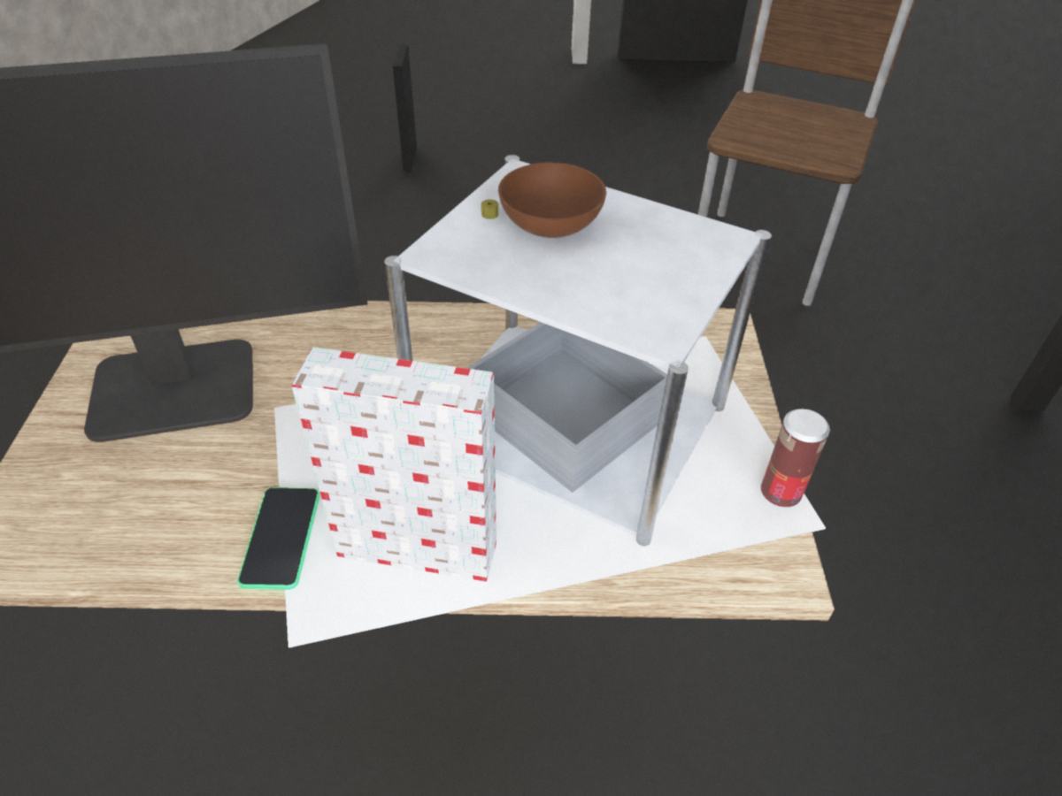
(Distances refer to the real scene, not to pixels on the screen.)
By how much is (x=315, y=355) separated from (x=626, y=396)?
1.646ft

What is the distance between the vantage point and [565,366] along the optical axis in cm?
120.2

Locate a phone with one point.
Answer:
[280,539]

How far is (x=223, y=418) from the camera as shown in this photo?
1.117 metres

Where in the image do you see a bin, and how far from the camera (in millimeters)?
(571, 401), 1152 millimeters

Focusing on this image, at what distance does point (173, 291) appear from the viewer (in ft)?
3.444

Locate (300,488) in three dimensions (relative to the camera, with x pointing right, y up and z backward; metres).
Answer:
(-0.293, -0.115, -1.036)

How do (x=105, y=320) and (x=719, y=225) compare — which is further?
(x=105, y=320)

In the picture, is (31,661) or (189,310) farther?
(31,661)

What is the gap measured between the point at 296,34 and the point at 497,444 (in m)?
3.618

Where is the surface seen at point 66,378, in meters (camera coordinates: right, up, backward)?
(-0.672, 0.028, -1.179)

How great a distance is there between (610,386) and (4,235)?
780 mm

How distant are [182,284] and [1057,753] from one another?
1.794m

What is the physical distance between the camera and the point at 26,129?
2.854 ft

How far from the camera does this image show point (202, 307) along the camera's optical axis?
1.076m

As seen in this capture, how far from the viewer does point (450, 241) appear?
935 millimetres

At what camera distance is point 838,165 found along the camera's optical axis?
2286 mm

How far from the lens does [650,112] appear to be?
137.23 inches
